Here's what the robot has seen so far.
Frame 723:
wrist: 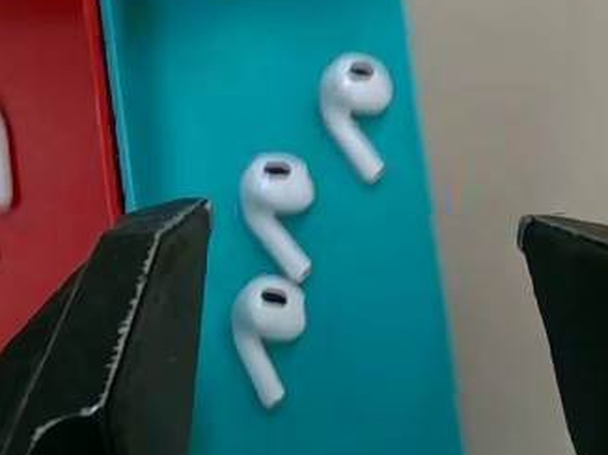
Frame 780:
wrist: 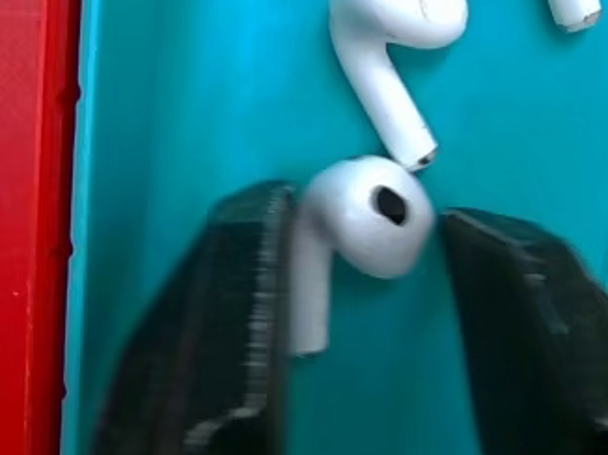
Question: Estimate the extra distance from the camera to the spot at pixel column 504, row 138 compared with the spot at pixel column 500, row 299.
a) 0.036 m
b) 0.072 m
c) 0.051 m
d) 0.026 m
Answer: d

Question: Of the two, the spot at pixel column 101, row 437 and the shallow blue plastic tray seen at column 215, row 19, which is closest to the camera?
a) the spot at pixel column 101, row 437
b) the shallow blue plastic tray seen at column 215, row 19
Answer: a

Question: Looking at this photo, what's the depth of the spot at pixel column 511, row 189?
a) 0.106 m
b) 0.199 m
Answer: a

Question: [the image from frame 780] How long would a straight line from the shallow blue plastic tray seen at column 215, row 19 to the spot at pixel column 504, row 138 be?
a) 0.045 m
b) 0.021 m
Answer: a

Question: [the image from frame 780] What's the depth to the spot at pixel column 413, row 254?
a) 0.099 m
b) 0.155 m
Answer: a

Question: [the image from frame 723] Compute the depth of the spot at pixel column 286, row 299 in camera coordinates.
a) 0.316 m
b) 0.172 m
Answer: b

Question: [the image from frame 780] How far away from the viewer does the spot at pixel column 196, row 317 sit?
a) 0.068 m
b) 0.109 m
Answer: a

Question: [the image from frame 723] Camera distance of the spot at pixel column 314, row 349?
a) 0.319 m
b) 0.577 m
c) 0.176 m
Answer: c

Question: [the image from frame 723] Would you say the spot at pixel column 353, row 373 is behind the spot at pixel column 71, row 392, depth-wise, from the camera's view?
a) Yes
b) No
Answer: a

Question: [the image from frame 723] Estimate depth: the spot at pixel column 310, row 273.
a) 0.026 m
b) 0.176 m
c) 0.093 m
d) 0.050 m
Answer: b

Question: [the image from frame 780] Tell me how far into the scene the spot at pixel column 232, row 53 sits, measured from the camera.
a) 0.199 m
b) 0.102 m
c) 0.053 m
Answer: b

